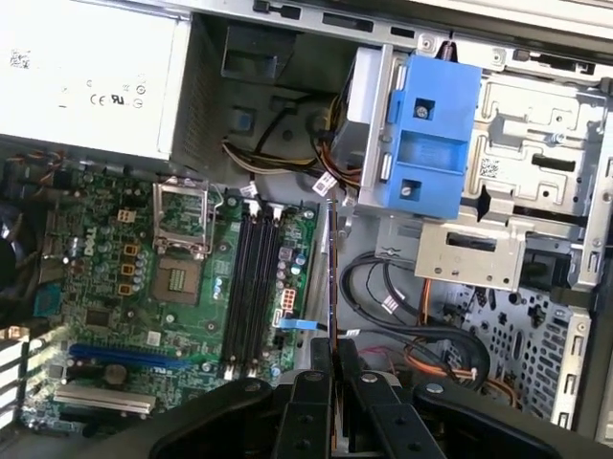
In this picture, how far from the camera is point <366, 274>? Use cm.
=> Point <366, 274> has a depth from the camera of 36.8 centimeters.
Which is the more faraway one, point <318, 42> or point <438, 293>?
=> Of point <318, 42> and point <438, 293>, the one sitting further away is point <438, 293>.
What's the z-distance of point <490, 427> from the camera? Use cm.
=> Looking through the camera, point <490, 427> is about 8.9 centimeters away.
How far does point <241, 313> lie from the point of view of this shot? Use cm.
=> As far as I can tell, point <241, 313> is 34.8 centimeters from the camera.
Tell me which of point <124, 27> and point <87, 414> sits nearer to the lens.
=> Of point <87, 414> and point <124, 27>, the one nearer the lens is point <124, 27>.
